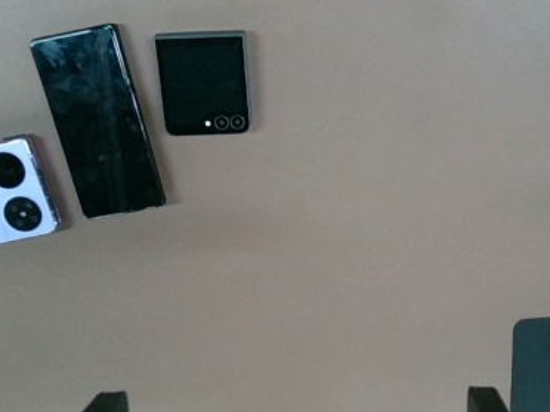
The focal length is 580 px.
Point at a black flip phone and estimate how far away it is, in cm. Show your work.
Position in the image: (82, 65)
Opposite edges: (72, 31), (123, 212)
Apparent span = √((123 - 72)² + (212 - 31)²) = 188 px
True span ≈ 15.6 cm
Depth = focal length · true span / apparent span = 580 · 15.6 / 188 = 48.1 cm
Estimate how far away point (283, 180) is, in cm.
50.9
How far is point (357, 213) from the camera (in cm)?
52.0
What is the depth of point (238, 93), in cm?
48.0
